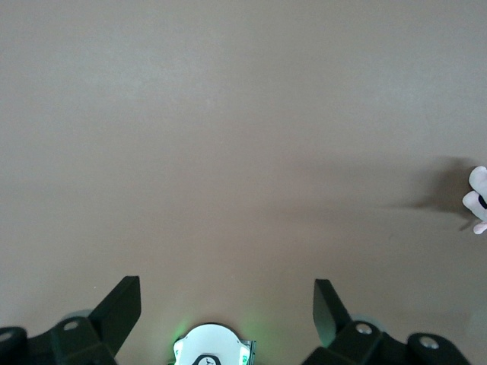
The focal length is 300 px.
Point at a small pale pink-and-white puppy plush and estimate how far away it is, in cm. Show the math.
Location: (474, 201)
Edges: (474, 168), (474, 233)
Size in pixels = 233 - 168 = 65 px
Real size ~ 13.7 cm
Distance = focal length * real size / size in pixels = 300 * 13.7 / 65 = 63.2 cm
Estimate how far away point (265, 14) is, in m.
0.555
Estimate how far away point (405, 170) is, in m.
0.613
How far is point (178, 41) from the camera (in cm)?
56.9
